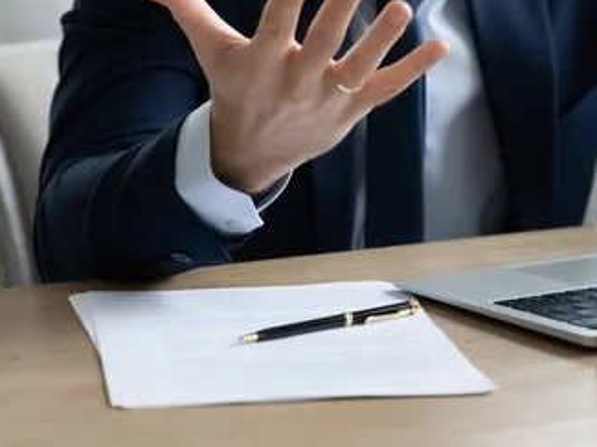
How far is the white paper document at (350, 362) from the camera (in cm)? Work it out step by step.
Edges: (70, 298), (494, 388)
Real size across the view ≈ 29.1 cm
Size in the image = √((494 - 70)² + (388 - 298)²) = 433 px
Focal length ≈ 2910 px
Distance = focal length × real size / size in the image = 2910 × 29.1 / 433 = 195.6 cm
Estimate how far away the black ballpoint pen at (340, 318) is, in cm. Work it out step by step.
Edges: (239, 341), (419, 304)
Real size across the view ≈ 12.7 cm
Size in the image = √((419 - 239)² + (341 - 304)²) = 184 px
Distance = focal length × real size / size in the image = 2910 × 12.7 / 184 = 200.9 cm
